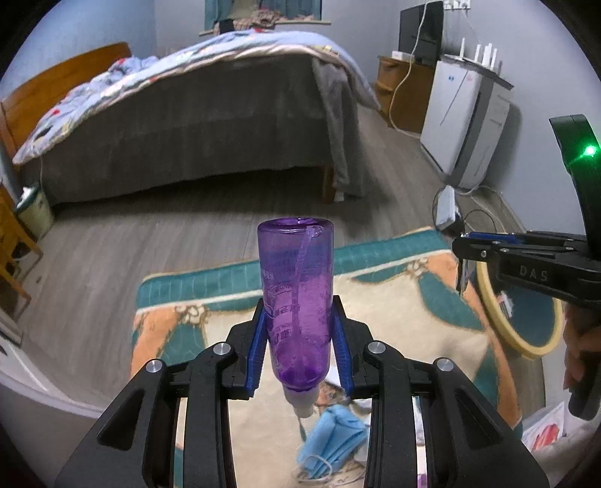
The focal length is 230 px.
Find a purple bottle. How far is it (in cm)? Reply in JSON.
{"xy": [295, 248], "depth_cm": 9.5}
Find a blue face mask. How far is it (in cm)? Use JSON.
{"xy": [339, 433], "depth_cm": 17.0}
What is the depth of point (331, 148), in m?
0.560
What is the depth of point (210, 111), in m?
0.541
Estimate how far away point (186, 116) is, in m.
0.547
